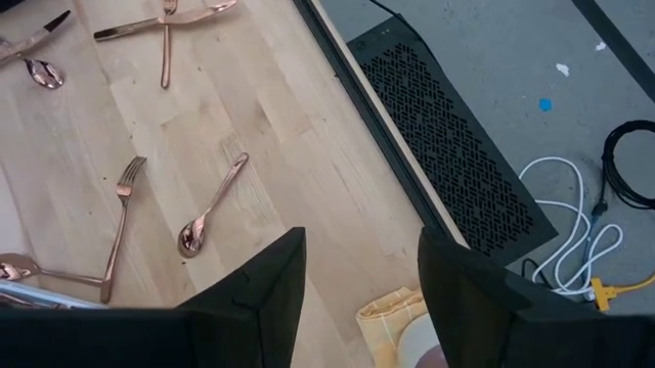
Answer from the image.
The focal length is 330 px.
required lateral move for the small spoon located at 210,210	left
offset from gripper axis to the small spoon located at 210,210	left: 0.170 metres, down: 0.132 metres
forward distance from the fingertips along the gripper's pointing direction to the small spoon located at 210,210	0.311 metres
